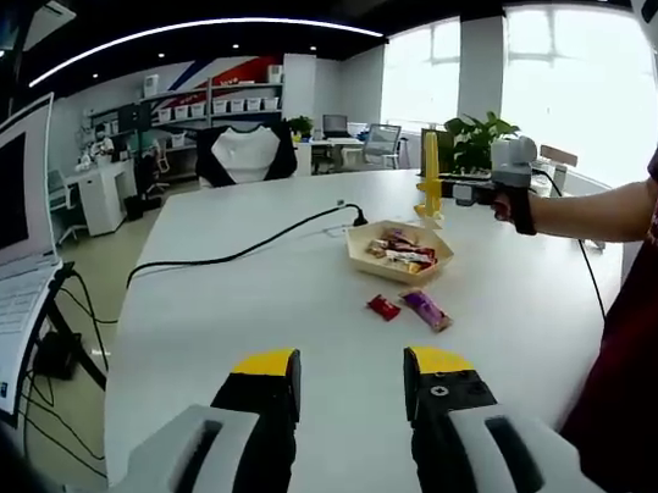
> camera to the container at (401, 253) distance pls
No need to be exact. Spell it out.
Four hundred sixty-nine millimetres
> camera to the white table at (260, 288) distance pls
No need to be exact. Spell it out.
Three hundred ninety-seven millimetres
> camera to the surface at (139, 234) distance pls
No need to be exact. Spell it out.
Two thousand two hundred seventy-nine millimetres
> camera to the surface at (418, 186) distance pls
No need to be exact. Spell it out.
Three hundred ninety-five millimetres
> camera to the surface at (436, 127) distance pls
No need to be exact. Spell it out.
Two thousand eight hundred fifty-one millimetres
